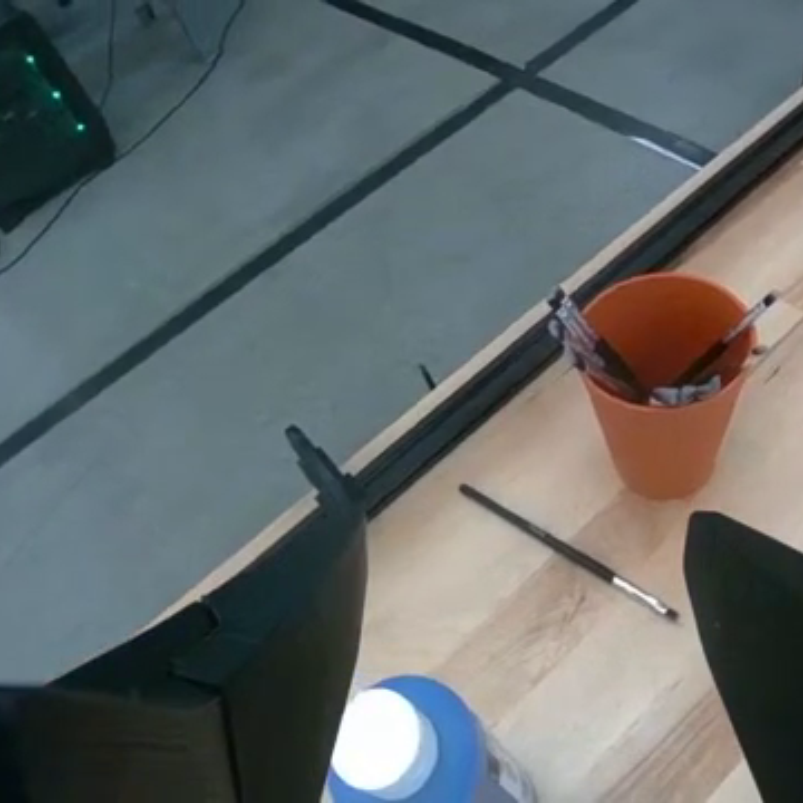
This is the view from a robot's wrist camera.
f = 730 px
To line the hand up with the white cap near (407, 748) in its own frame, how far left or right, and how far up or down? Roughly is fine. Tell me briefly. Shift 3 cm left and 10 cm down.
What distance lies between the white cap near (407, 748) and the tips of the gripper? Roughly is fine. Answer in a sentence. The gap from the gripper tips to the white cap near (407, 748) is around 12 cm.
